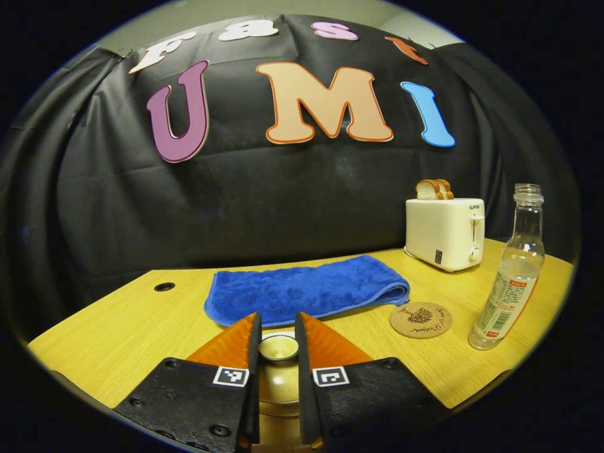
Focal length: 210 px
Say how far the coaster near [421, 319] is from point [433, 321].
18 millimetres
Is the coaster near [421, 319] or is the teacup lid near [278, 347] the farther one from the camera?
(A) the coaster
(B) the teacup lid
A
What's the distance between the toaster near [445, 231] and the teacup lid near [278, 347]?
(A) 377 millimetres
(B) 179 millimetres
A
distance camera the toaster near [445, 231]
(A) 200 millimetres
(B) 833 millimetres
(C) 518 millimetres
(D) 322 millimetres
D
